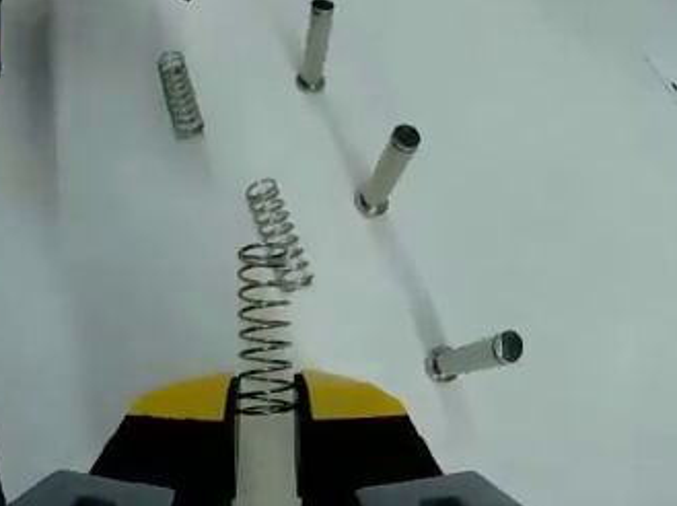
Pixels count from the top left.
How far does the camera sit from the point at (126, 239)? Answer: Estimated at 18.7 cm.
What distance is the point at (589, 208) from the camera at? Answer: The camera is 24.7 cm from the point at (589, 208).
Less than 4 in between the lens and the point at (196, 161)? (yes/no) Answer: No
